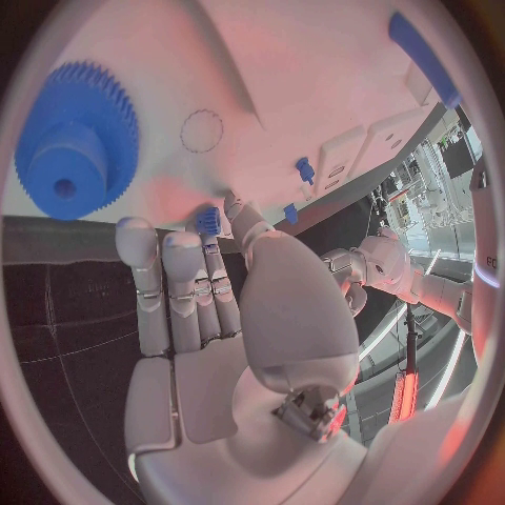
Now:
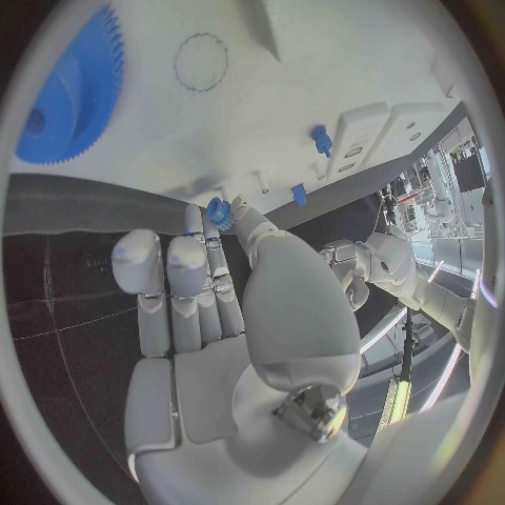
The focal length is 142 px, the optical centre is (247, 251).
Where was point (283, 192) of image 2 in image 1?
[275, 213]
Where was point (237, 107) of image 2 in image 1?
[232, 159]
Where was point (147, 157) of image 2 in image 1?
[159, 202]
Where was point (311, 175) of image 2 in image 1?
[300, 196]
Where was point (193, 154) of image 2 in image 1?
[196, 196]
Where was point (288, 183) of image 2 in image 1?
[280, 205]
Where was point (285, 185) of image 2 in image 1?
[277, 207]
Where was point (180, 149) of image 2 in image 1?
[186, 194]
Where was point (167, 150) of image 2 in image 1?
[175, 196]
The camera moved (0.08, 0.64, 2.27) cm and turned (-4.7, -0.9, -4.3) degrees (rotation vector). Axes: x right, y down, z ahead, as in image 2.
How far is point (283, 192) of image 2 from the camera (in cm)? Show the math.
Match in image 1: (275, 213)
Lens distortion: too large to triangulate
Estimated depth ≈ 22.3 cm
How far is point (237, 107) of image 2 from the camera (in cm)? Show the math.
Match in image 1: (232, 159)
Lens distortion: too large to triangulate
Estimated depth ≈ 6.9 cm
